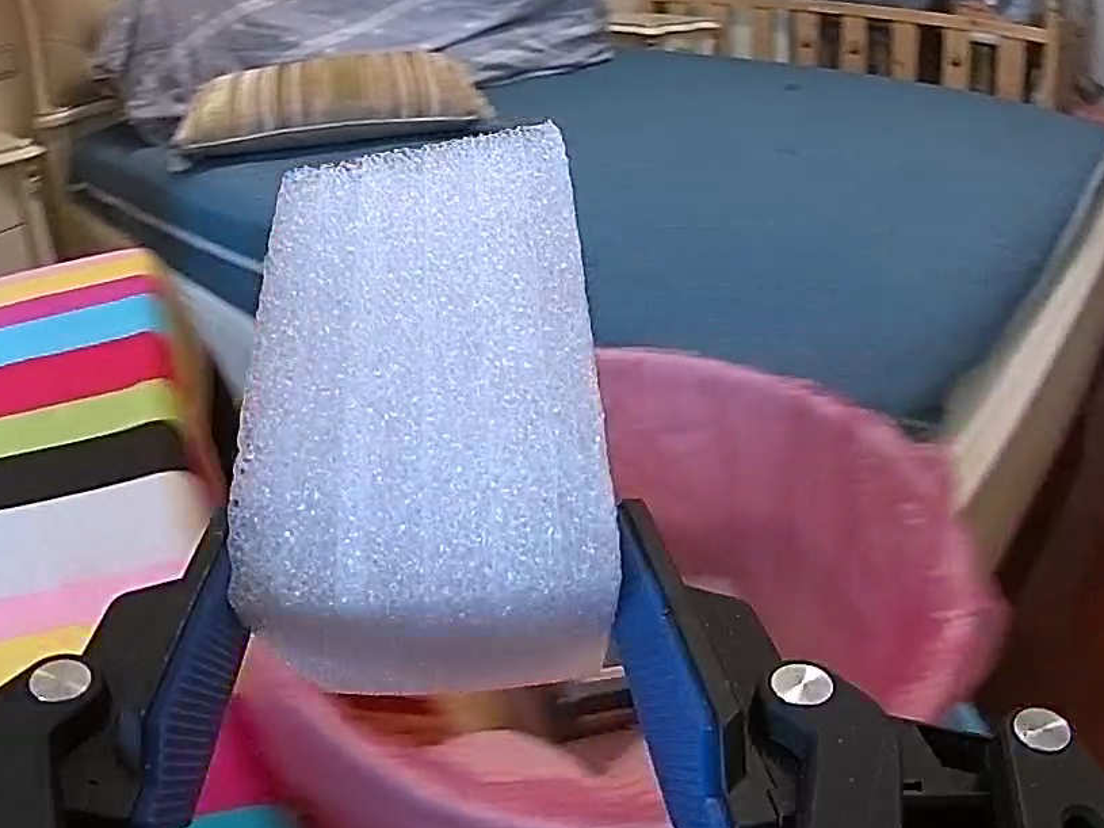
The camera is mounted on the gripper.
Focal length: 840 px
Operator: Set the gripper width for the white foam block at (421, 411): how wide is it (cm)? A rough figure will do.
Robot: Probably around 5cm.
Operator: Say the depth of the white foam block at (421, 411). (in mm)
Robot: It's roughly 107mm from the lens.
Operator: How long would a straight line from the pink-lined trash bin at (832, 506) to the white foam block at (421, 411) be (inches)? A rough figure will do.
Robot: Close to 9in.
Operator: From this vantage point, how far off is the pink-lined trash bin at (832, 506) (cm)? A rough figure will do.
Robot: 27cm, roughly.
